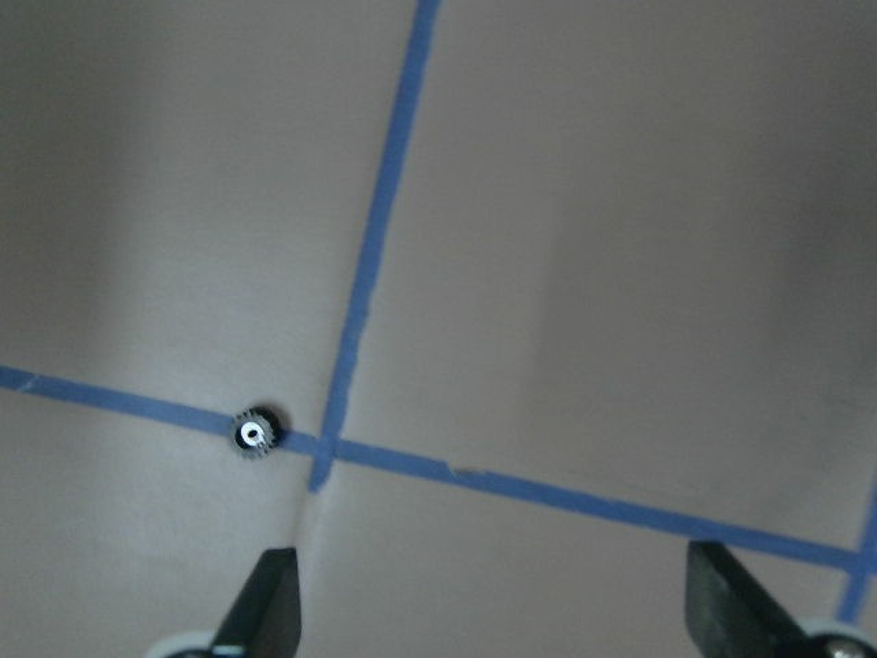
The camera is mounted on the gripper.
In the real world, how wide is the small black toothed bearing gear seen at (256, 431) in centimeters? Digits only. 2.3
